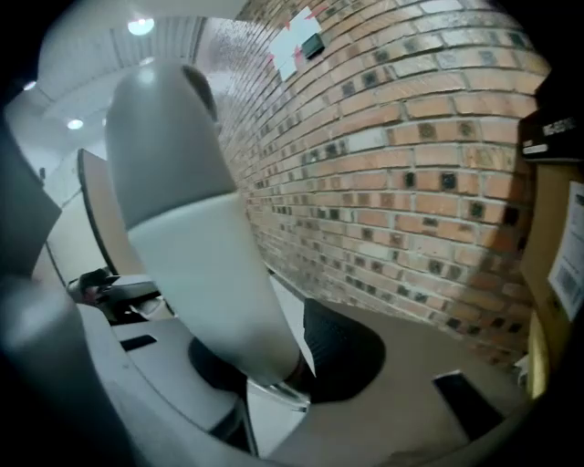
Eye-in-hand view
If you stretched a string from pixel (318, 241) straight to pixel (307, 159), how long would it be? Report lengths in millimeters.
377 mm
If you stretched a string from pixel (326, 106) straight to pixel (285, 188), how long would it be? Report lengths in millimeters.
435 mm
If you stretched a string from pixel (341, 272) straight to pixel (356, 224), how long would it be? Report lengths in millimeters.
254 mm
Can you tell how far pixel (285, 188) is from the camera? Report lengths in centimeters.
72.5 cm
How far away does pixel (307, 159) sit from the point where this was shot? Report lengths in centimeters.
53.0 cm
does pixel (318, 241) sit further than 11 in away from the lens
yes
